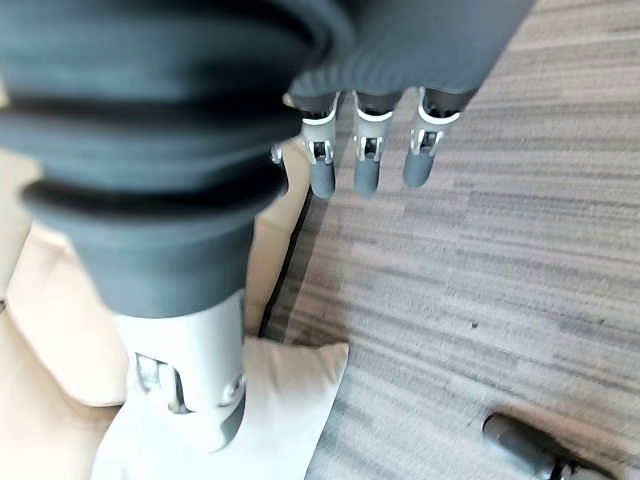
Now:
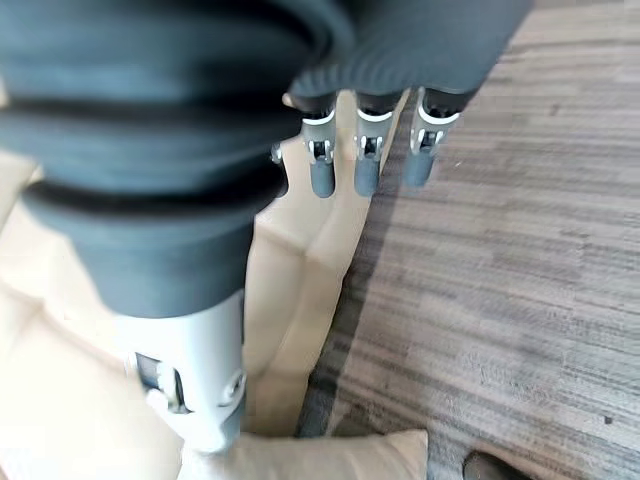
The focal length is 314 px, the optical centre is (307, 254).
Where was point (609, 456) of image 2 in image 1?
[473, 352]
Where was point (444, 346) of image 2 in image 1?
[365, 280]
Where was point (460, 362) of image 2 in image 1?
[375, 291]
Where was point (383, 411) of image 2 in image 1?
[320, 333]
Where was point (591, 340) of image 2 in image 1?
[467, 266]
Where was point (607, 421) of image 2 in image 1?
[474, 325]
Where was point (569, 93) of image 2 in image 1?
hidden
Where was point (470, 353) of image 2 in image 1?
[382, 284]
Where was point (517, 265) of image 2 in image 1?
[420, 213]
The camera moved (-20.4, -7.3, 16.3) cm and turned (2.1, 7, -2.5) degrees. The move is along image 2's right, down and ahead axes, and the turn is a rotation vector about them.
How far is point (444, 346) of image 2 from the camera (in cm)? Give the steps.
In image 1: (365, 280)
Lens distortion: small
Corrected for the turn = (365, 280) rotated by (-2.1, -7, 2.5) degrees = (325, 293)
Parallax in x = 325 - 444 = -119 px
Pixels from centre = 325 - 307 = 18 px
Depth = (focal length × move right - pixels from centre × move ahead) / parallax = (314 × (-20.4) - 18 × 16.3) / (-119) = (-6405.6 - 293.4) / (-119) = -6699 / (-119) = 56.3 cm
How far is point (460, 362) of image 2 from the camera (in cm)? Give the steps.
In image 1: (375, 291)
Lens distortion: small
Corrected for the turn = (375, 291) rotated by (-2.1, -7, 2.5) degrees = (334, 304)
Parallax in x = 334 - 460 = -126 px
Pixels from centre = 334 - 307 = 27 px
Depth = (focal length × move right - pixels from centre × move ahead) / parallax = (314 × (-20.4) - 27 × 16.3) / (-126) = (-6405.6 - 440.1) / (-126) = -6845.7 / (-126) = 54.3 cm
